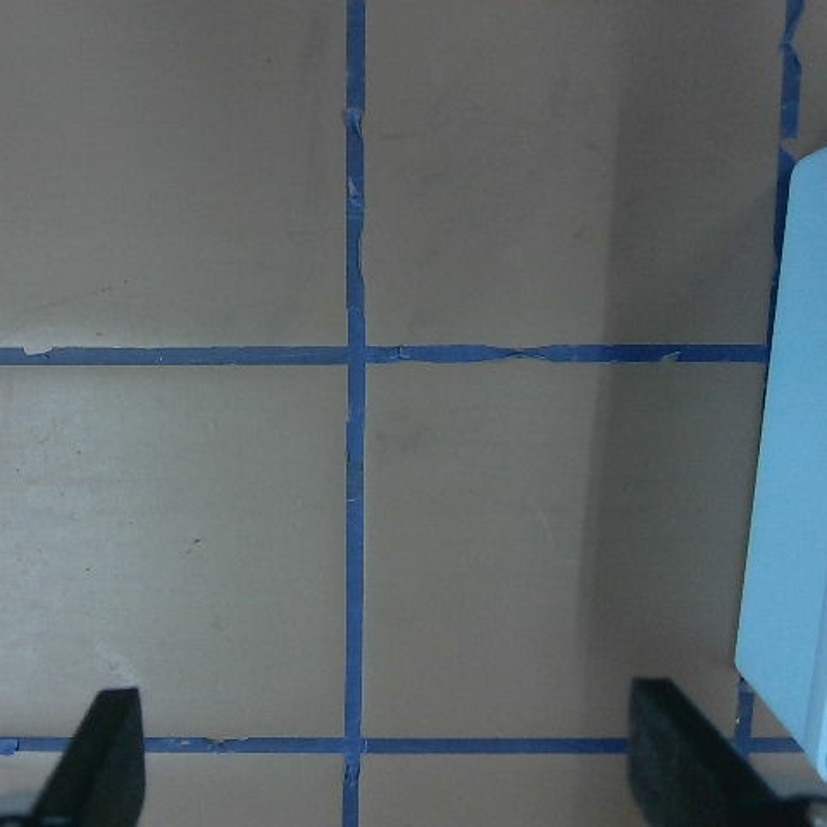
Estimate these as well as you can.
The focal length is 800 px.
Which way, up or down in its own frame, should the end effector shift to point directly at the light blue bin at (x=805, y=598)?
Down.

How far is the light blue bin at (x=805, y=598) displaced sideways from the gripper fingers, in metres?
Right by 0.230 metres.

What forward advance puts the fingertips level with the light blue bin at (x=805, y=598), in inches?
~9.2 inches.

